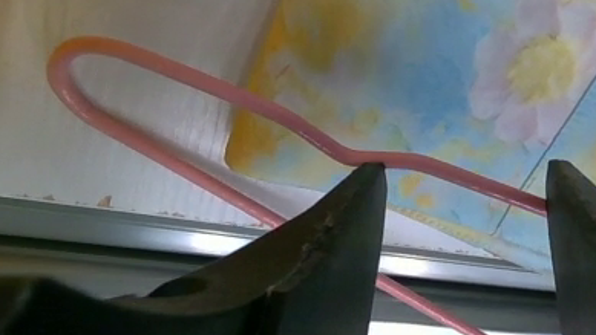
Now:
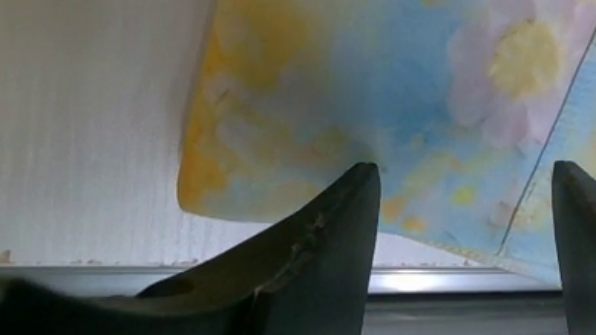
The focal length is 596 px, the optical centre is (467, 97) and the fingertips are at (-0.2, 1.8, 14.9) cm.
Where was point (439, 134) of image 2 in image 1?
[458, 124]
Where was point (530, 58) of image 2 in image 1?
[548, 69]
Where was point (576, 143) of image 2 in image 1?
[578, 148]
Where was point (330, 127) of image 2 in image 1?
[368, 108]
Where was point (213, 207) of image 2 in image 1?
[263, 170]
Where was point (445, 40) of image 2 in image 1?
[475, 42]
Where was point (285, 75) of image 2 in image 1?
[338, 59]
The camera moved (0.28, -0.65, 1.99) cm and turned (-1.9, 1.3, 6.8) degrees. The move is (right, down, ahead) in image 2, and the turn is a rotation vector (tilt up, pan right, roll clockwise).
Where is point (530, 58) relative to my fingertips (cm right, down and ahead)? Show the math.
Same point in image 1: (548, 69)
Lens distortion: small
With the camera's turn undone = (548, 69) rotated by (1.9, -1.3, -6.8) degrees = (529, 41)
Disparity in y = 41 − 58 = -17 px
Pixels from centre = 41 − 97 = -56 px
Depth = (focal length × move down − pixels from centre × move ahead) / disparity = (596 × (-0.65) − (-56) × 1.99) / (-17) = (-387.4 − (-111.44)) / (-17) = -275.96 / (-17) = 16.2 cm
Right of the camera = (x − centre x) × depth / focal length = (530 − 467) × 16.2 / 596 = 1.7 cm
Down from the camera = (y − centre y) × depth / focal length = (58 − 97) × 16.2 / 596 = -1.1 cm
From the fingertips = (right, down, depth) − fingertips = (1.7, -1.1, 16.2) − (-0.2, 1.8, 14.9) = (1.9, -2.9, 1.3) cm
Between the fingers? no
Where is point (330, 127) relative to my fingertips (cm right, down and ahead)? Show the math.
Same point in image 1: (368, 108)
Lens distortion: small
With the camera's turn undone = (368, 108) rotated by (1.9, -1.3, -6.8) degrees = (355, 101)
Disparity in y = 101 − 127 = -26 px
Pixels from centre = 101 − 97 = 4 px
Depth = (focal length × move down − pixels from centre × move ahead) / disparity = (596 × (-0.65) − 4 × 1.99) / (-26) = (-387.4 − 7.96) / (-26) = -395.36 / (-26) = 15.2 cm
Right of the camera = (x − centre x) × depth / focal length = (330 − 467) × 15.2 / 596 = -3.5 cm
Down from the camera = (y − centre y) × depth / focal length = (127 − 97) × 15.2 / 596 = 0.8 cm
From the fingertips = (right, down, depth) − fingertips = (-3.5, 0.8, 15.2) − (-0.2, 1.8, 14.9) = (-3.3, -1.0, 0.3) cm
Between the fingers? maybe
